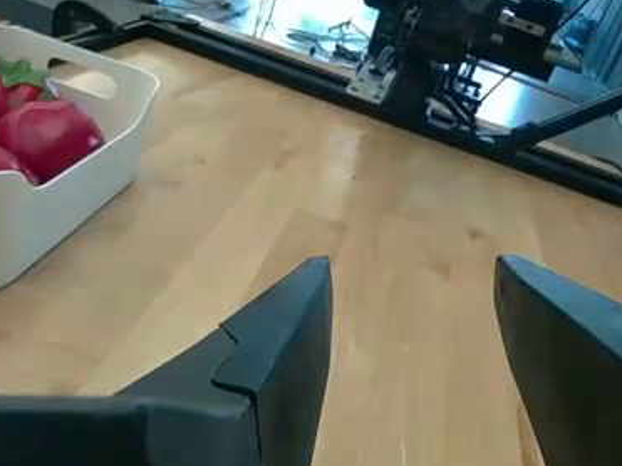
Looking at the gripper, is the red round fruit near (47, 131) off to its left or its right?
Left.

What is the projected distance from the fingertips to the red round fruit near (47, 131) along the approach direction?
23.3 centimetres.

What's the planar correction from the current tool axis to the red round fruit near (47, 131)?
20.6 centimetres to the left, then 2.4 centimetres down.

